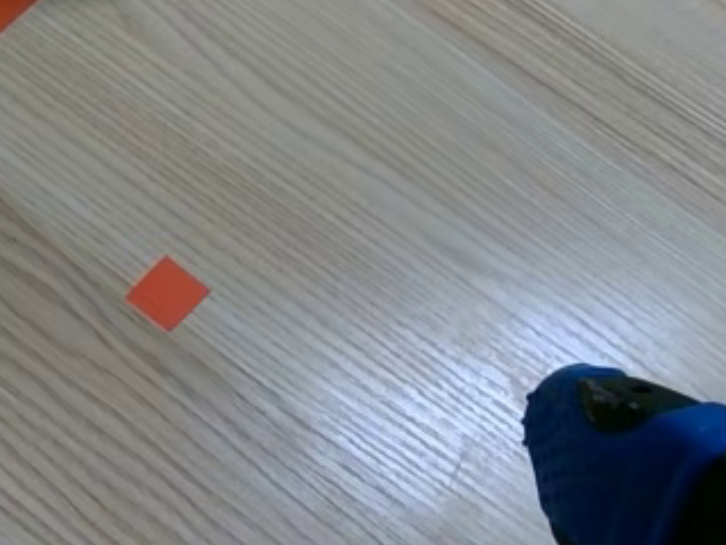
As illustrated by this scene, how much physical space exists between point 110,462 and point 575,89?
0.228 metres

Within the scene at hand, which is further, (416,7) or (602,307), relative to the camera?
(416,7)

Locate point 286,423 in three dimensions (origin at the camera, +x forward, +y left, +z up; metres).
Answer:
(0.278, 0.024, -0.048)

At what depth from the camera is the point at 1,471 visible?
0.810ft

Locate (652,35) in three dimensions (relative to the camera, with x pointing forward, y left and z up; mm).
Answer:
(387, -115, 94)

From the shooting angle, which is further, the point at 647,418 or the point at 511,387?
the point at 511,387

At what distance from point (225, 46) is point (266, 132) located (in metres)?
0.038

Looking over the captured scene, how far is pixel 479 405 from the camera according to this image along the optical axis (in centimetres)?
29.9

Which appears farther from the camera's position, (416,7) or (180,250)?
(416,7)

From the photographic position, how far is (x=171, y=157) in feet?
1.001

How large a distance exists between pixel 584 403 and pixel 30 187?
0.231 metres

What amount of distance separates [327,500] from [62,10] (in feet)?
0.645

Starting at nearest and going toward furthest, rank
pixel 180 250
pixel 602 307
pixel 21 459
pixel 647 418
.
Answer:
pixel 647 418, pixel 21 459, pixel 180 250, pixel 602 307

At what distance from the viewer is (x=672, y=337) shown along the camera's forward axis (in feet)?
1.084

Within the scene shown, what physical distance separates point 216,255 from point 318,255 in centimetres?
3.5

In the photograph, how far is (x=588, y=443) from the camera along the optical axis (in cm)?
10.2

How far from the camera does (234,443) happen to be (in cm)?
27.0

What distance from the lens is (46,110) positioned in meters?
0.300

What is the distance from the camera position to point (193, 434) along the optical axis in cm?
26.8

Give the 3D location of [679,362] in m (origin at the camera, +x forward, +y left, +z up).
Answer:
(0.327, -0.110, -0.032)

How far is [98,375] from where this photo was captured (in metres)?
0.267

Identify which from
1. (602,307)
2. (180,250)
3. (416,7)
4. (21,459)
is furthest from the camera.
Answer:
(416,7)

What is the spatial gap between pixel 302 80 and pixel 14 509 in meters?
0.182
